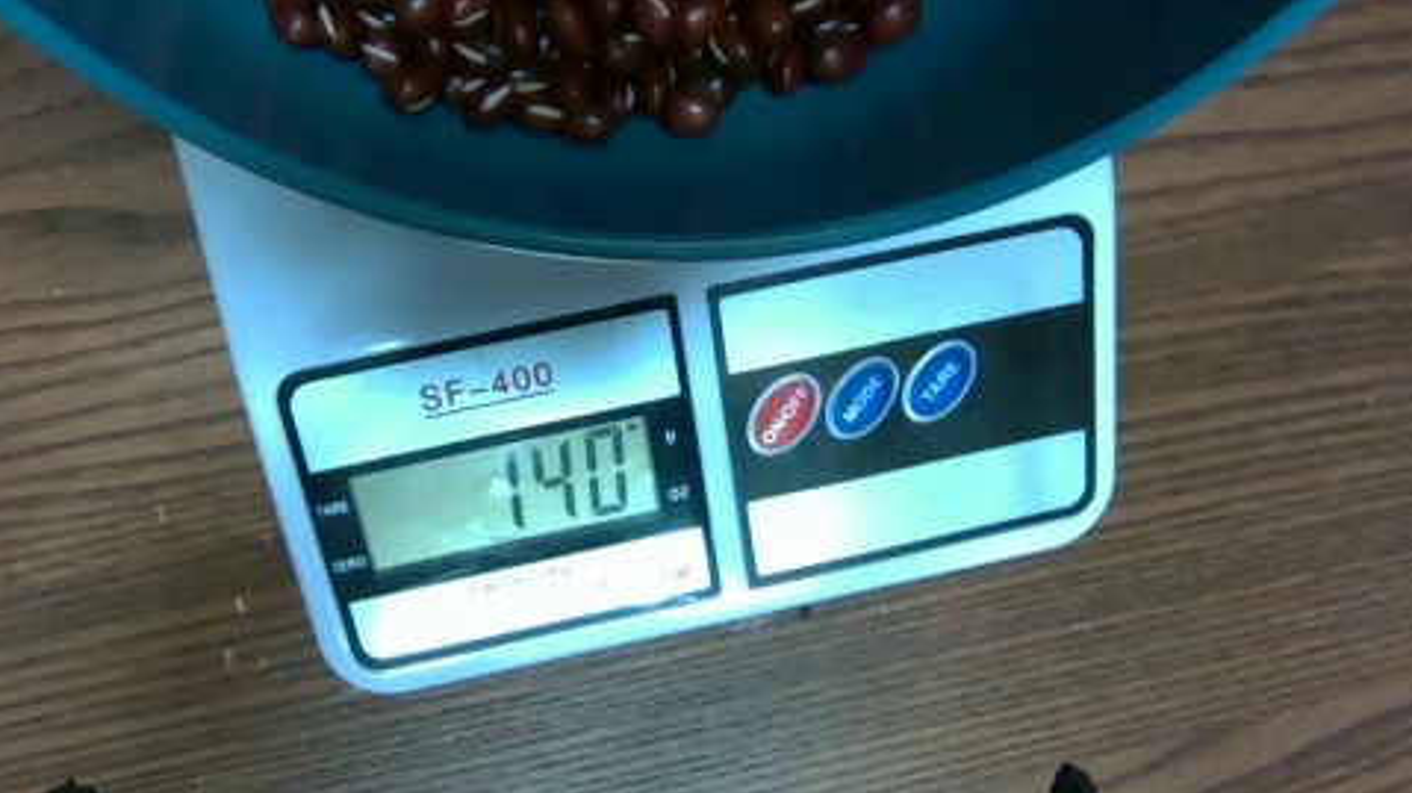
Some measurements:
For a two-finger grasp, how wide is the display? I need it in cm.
Roughly 1.7 centimeters.

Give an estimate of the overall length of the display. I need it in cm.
I'd guess 5.2 centimeters.

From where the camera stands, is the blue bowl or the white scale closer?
It's the blue bowl.

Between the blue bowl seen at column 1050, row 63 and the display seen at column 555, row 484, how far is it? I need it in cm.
roughly 9.8 centimeters

